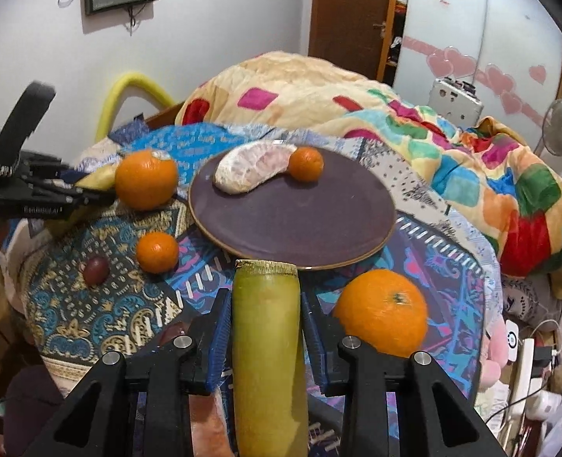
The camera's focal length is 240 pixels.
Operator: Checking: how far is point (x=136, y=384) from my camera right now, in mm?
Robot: 55 mm
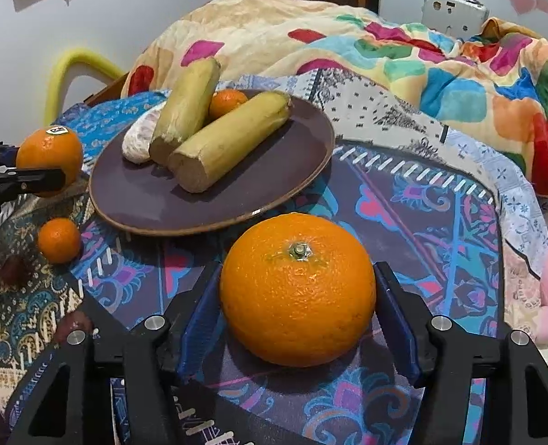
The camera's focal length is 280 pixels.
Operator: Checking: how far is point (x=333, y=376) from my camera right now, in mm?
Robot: 113 mm
